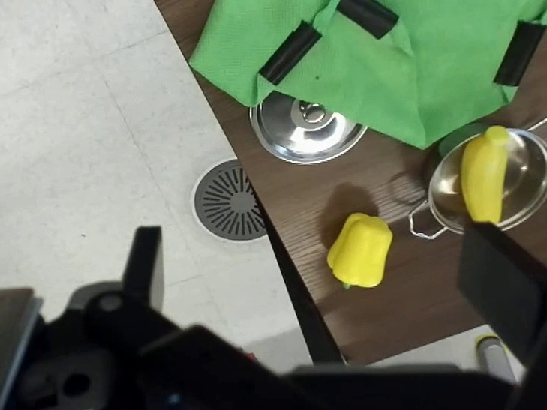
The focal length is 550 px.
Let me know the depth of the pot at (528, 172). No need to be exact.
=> 47 centimeters
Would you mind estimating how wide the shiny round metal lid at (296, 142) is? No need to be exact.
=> 5 centimeters
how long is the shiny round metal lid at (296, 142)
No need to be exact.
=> 9 centimeters
